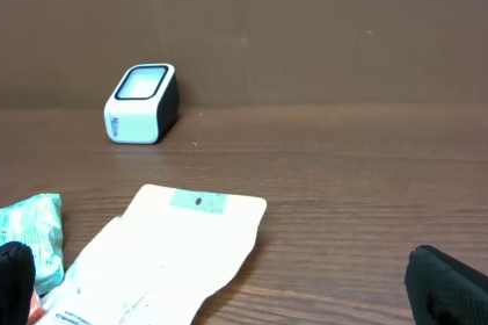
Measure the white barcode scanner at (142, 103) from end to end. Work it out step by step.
True size ≈ 11.3 cm
Opposite edges: (106, 103), (179, 103)
Apparent size = 179 − 106 = 73 px
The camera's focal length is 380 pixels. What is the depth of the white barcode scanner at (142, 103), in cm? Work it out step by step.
Depth = focal length × true size ÷ apparent size = 380 × 11.3 ÷ 73 = 58.8 cm
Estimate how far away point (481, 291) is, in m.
0.069
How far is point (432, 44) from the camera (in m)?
0.531
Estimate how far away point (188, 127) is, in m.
0.605
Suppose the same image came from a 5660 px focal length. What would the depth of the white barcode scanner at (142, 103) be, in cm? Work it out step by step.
Depth = focal length × true size ÷ apparent size = 5660 × 11.3 ÷ 73 = 876.1 cm
